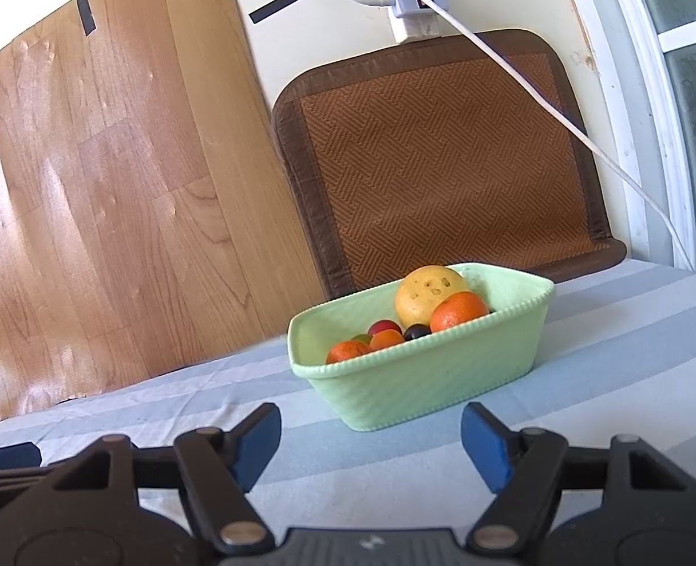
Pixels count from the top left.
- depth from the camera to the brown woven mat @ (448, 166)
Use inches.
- Looks like 19.0 inches.
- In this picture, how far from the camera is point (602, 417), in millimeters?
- Around 186 millimeters.
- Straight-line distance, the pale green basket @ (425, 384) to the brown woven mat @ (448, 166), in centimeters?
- Around 32.5 centimeters, point to point.
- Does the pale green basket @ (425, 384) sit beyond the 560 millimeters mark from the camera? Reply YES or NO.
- NO
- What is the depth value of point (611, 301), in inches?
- Maybe 12.5 inches.
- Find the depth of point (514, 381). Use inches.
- Estimated at 9.9 inches.
